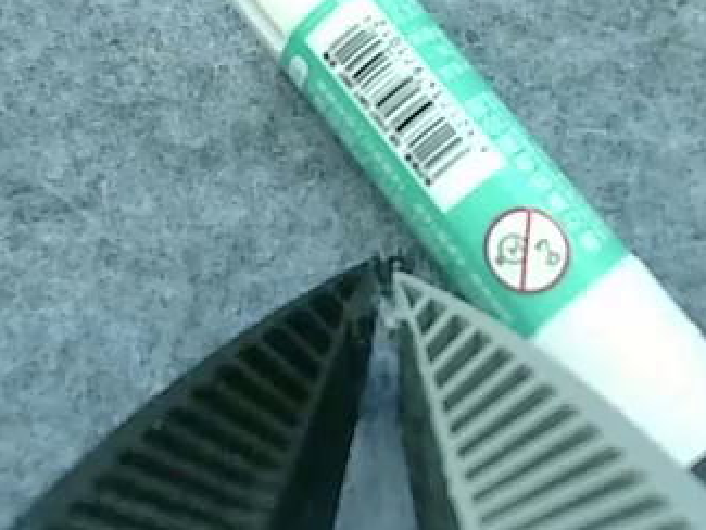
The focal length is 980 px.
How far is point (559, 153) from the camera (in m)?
0.13
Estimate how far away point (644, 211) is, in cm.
13.0
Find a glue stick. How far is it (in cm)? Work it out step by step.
Position in the image: (478, 183)
Endpoints: (424, 246), (540, 147)
Size in pixels = √((540 - 424)² + (246 - 147)²) = 153 px
Physical size ≈ 1.9 cm
Distance from the camera = focal length × physical size / size in pixels = 980 × 1.9 / 153 = 12.2 cm
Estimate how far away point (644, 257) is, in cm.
13.0
